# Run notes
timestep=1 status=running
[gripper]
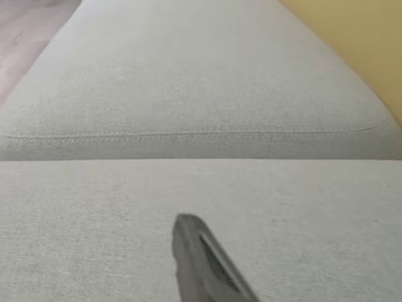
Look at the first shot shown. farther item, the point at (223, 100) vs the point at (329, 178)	The point at (223, 100)
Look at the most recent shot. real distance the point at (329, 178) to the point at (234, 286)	360 millimeters
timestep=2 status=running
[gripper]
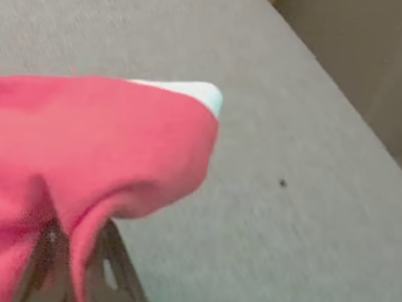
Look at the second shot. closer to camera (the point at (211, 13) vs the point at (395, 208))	The point at (395, 208)
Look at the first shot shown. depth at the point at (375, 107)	680 millimeters
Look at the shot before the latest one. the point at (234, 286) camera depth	92 millimeters
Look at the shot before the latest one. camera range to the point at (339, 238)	350 millimeters
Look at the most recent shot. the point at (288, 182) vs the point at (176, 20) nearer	The point at (288, 182)
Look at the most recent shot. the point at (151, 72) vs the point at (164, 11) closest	The point at (151, 72)
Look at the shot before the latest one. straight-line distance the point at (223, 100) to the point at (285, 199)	277 millimeters
